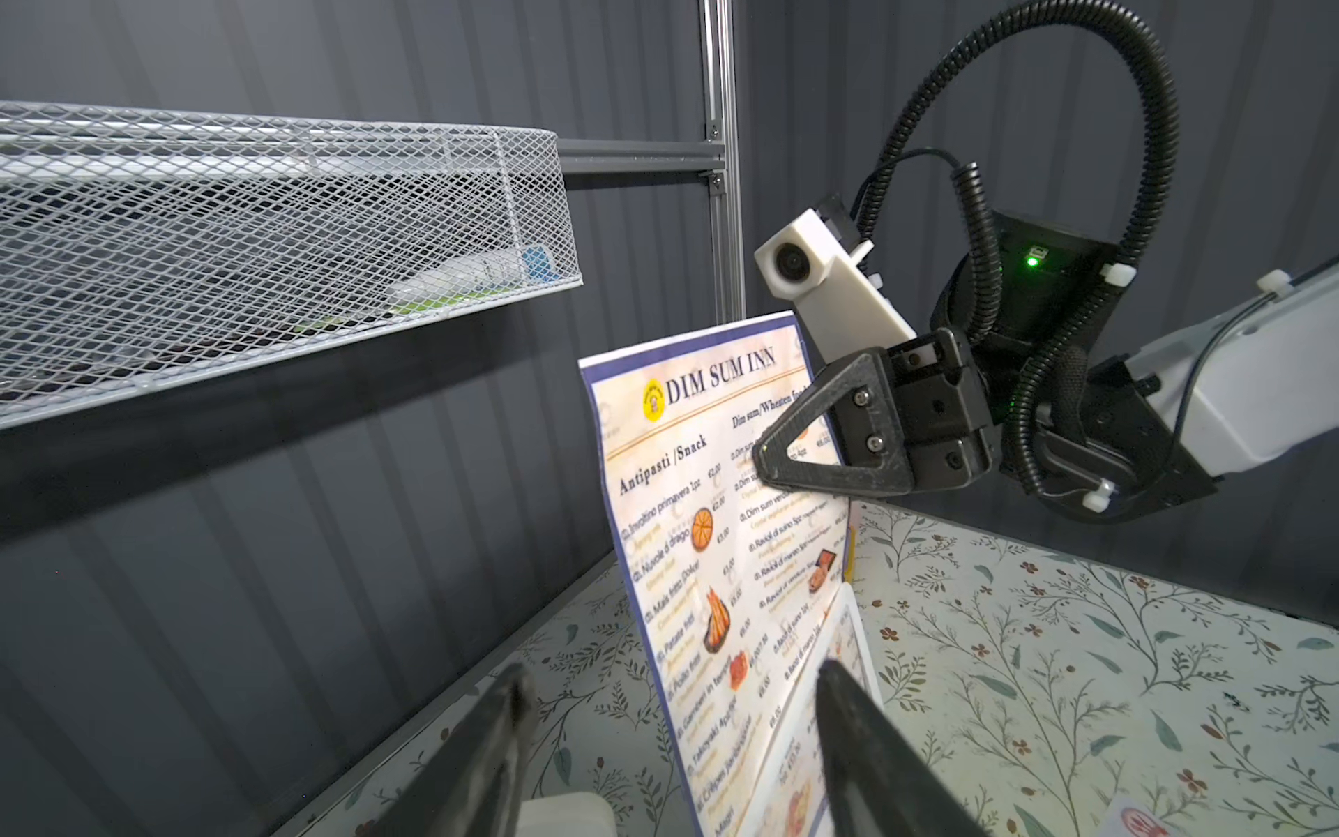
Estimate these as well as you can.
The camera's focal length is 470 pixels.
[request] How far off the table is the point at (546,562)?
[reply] 3.3 cm
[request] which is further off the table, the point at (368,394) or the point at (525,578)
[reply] The point at (368,394)
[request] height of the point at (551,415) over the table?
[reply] 19.7 cm
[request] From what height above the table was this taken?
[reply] 39.6 cm
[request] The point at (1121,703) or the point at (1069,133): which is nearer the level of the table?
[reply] The point at (1121,703)
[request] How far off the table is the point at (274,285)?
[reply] 38.1 cm
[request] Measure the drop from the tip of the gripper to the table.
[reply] 31.2 cm
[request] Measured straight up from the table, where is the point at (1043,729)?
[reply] 0.0 cm
